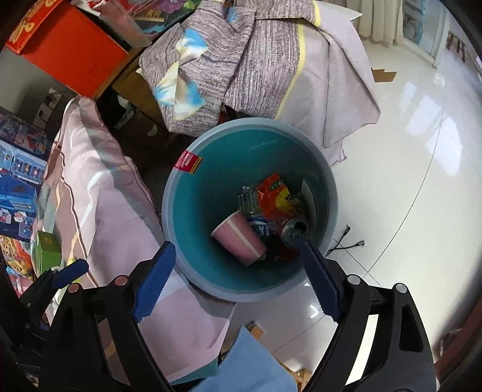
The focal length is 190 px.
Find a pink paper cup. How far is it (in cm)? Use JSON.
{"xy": [239, 237], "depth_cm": 30.3}
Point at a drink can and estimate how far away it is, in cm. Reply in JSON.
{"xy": [295, 230], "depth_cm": 28.4}
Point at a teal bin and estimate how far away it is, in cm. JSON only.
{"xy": [192, 211], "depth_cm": 30.7}
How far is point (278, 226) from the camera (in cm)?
30.4
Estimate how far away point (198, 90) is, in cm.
22.7
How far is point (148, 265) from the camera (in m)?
0.08
